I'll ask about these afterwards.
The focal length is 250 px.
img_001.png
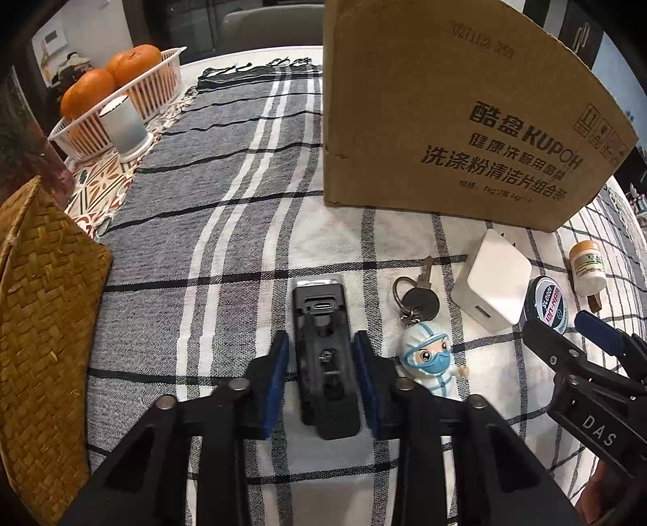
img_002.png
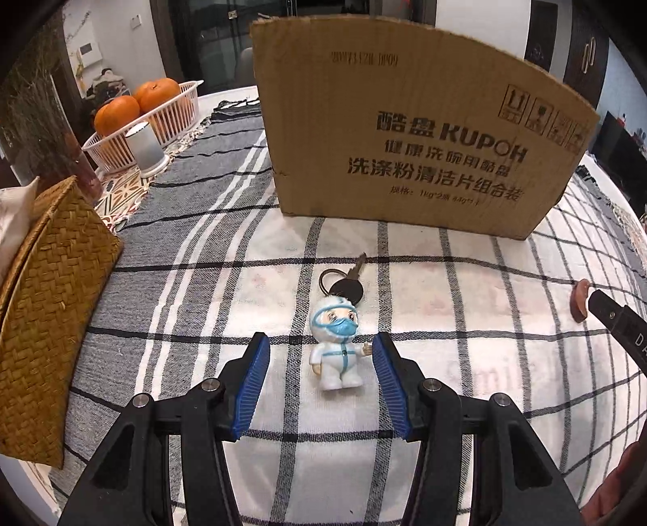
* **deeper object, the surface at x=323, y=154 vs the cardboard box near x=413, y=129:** the surface at x=323, y=154
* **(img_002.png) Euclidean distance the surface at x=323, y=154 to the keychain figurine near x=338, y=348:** 113 mm
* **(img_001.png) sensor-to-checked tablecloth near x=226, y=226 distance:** 154 mm
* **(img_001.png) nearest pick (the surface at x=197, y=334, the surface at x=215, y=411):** the surface at x=215, y=411
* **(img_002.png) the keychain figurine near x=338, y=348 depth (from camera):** 116 mm
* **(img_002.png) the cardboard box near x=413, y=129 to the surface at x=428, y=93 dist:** 25 mm
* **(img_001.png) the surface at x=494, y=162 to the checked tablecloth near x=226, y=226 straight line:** 172 mm
